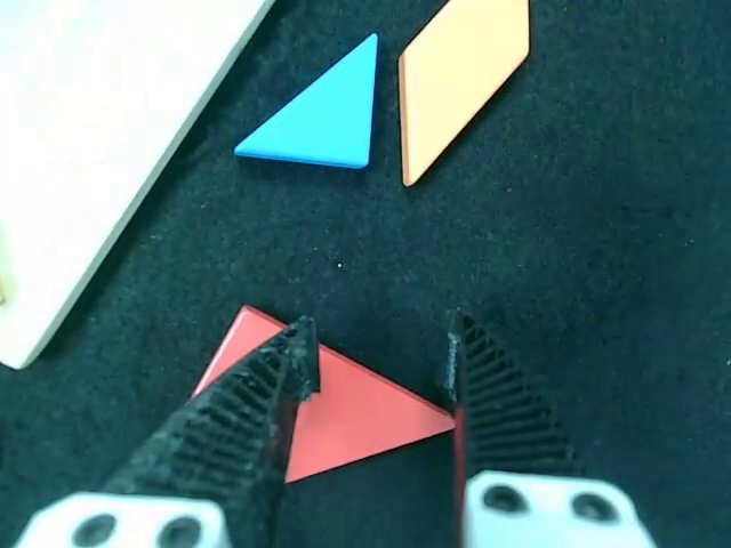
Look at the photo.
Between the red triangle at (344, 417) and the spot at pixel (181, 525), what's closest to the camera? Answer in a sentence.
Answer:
Between the red triangle at (344, 417) and the spot at pixel (181, 525), the one more in the foreground is the spot at pixel (181, 525).
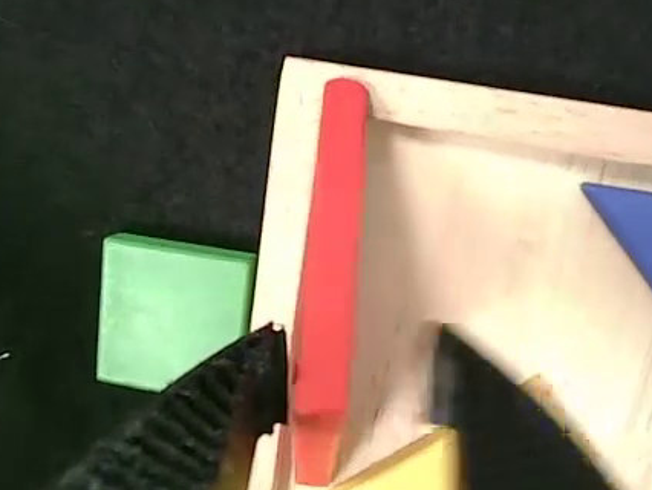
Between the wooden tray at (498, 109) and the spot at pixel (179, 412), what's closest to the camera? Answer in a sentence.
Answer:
Between the wooden tray at (498, 109) and the spot at pixel (179, 412), the one more in the foreground is the spot at pixel (179, 412).
